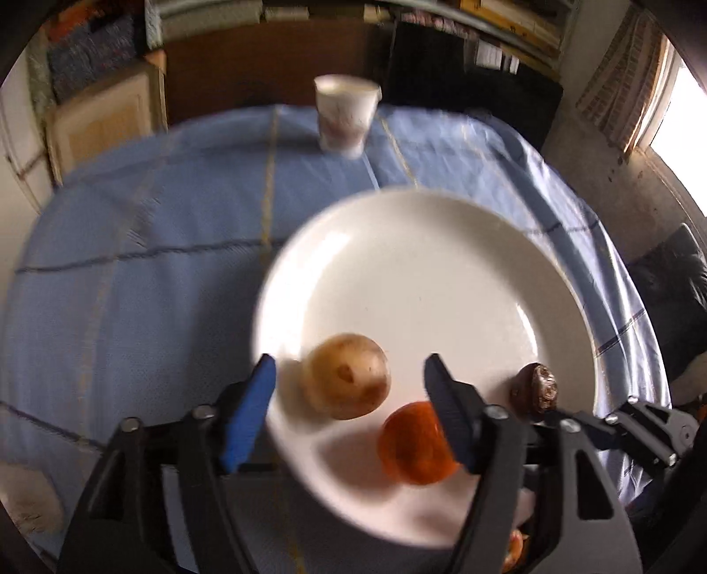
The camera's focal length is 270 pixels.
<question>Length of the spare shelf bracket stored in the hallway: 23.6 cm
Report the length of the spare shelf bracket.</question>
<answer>It is 23.6 cm.</answer>
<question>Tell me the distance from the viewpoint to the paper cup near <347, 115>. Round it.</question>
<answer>24 cm</answer>
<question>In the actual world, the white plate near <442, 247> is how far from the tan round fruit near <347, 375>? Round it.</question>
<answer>15 cm</answer>
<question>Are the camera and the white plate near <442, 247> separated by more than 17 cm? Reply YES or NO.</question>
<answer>YES</answer>
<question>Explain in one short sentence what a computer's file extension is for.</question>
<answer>It indicates a file's type so the computer knows which program can open it.</answer>
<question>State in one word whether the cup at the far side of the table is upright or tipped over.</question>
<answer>Upright</answer>
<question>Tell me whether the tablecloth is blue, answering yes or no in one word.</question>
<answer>Yes</answer>
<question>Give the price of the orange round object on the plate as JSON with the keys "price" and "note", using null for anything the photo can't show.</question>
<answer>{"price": null, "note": "The photo can't show what it cost."}</answer>
